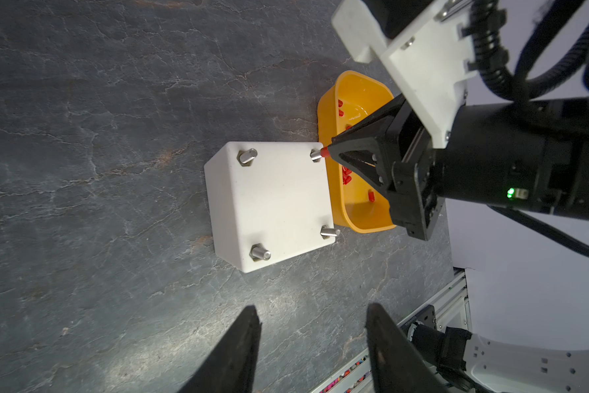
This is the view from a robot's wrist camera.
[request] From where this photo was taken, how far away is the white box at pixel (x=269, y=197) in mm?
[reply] 208 mm.
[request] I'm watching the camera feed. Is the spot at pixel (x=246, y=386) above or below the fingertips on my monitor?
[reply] Below.
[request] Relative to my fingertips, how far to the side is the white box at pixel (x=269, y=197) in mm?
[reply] Left 36 mm.
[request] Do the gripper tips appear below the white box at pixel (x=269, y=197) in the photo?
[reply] Yes.
